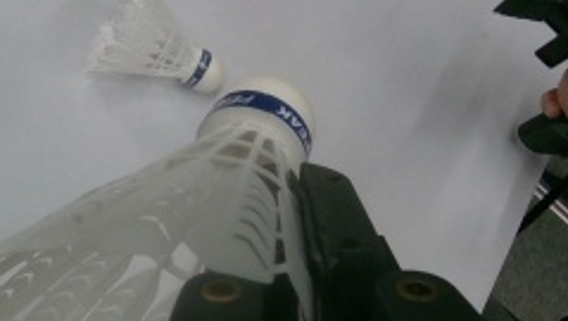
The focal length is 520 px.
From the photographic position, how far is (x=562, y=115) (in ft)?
1.301

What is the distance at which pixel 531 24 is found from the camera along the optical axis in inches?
20.57

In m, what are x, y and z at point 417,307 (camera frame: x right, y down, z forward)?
(0.017, 0.019, 0.069)

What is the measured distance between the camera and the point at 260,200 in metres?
0.100

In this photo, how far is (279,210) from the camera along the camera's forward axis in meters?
0.099

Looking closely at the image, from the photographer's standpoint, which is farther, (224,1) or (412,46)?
(412,46)

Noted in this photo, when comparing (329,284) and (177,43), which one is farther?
(177,43)

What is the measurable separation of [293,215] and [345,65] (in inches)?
12.56

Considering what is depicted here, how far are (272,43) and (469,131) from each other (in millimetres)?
179

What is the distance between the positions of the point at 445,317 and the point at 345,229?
0.93 inches

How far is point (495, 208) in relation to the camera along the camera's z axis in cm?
41.7

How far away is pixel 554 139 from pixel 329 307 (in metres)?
0.272

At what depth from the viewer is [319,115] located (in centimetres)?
37.6

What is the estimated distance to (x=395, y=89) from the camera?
0.418m

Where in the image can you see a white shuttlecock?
(143,236)

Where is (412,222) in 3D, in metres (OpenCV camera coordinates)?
(0.091, 0.045, 0.377)

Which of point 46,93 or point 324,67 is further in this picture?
point 324,67

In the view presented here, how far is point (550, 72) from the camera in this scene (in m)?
0.507
